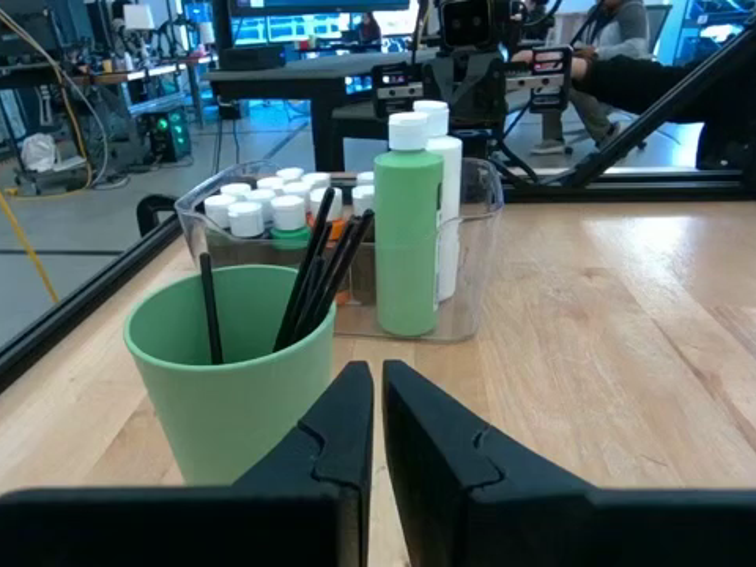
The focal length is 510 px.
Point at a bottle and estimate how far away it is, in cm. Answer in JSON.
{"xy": [408, 166], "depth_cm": 34.4}
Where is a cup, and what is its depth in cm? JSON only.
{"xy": [230, 407], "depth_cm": 18.7}
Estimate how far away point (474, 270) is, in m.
0.378
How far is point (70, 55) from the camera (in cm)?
370.1
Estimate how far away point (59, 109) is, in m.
4.193
